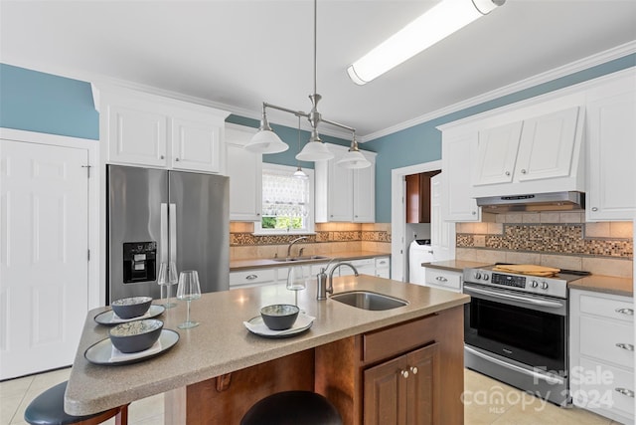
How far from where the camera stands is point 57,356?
9.24ft

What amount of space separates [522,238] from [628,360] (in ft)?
4.31

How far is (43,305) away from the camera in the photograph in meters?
2.76

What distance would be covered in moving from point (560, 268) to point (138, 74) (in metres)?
4.31

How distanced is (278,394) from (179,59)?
268cm

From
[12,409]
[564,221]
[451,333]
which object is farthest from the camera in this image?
[564,221]

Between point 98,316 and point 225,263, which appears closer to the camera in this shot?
point 98,316

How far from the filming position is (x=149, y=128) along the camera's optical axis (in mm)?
2793

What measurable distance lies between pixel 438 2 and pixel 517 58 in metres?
1.14

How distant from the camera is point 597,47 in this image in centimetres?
249

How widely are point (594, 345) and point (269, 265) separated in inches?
109

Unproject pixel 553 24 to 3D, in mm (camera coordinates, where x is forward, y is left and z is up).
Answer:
(2203, -1664, 1330)

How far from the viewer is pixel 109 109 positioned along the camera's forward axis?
2.61m

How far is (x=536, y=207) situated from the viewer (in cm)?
282

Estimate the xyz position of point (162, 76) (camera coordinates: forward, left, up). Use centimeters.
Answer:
(297, 148, 130)

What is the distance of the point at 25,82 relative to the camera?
271 centimetres

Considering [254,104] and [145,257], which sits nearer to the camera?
[145,257]

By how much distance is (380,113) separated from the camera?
3996 millimetres

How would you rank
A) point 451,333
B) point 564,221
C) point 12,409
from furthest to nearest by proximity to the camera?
point 564,221 → point 12,409 → point 451,333

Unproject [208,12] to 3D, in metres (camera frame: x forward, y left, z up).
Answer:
(2.08, 0.73, 1.33)

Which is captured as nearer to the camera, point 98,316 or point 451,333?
point 98,316

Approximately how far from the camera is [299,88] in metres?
3.24

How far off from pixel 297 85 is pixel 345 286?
6.91ft
